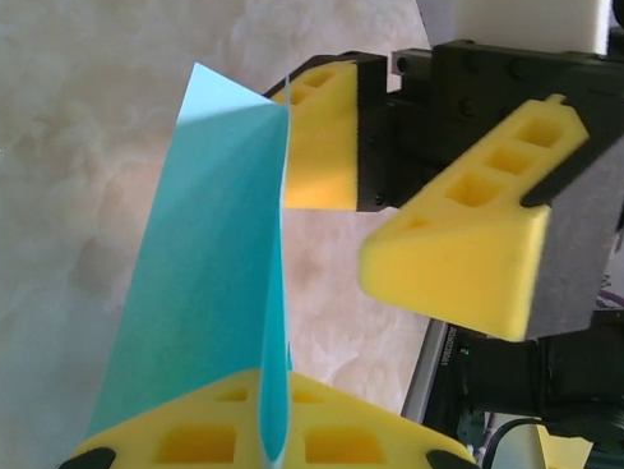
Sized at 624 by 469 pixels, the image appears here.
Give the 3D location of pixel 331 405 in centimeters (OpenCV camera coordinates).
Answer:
(0.3, 2.6, 7.7)

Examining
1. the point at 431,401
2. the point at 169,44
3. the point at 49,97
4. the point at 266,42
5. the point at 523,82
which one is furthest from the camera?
the point at 431,401

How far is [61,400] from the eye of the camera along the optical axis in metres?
0.154

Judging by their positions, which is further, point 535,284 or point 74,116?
point 74,116

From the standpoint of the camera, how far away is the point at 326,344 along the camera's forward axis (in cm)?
29.1

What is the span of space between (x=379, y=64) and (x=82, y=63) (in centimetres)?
10.4

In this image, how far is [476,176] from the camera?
0.103 meters

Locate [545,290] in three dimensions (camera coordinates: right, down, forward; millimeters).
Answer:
(45, 11, 102)

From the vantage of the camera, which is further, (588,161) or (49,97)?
(49,97)

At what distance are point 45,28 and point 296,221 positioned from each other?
15.7 centimetres

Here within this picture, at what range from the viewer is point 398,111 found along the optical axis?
0.174 m

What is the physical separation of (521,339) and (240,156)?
0.069m

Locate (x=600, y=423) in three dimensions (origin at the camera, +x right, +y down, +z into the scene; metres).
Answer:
(0.198, 0.130, 0.368)

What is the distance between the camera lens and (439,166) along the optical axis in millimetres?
170

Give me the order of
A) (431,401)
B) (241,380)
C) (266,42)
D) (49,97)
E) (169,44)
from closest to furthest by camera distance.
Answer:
1. (241,380)
2. (49,97)
3. (169,44)
4. (266,42)
5. (431,401)

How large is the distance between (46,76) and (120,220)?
55mm

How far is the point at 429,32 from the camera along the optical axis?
0.518 m

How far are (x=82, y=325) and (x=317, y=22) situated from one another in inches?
9.48

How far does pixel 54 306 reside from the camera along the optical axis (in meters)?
0.154

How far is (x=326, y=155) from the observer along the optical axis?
0.163 metres

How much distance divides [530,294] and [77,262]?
0.445 feet

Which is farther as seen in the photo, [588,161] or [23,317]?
[23,317]

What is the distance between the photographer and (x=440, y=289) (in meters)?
0.099
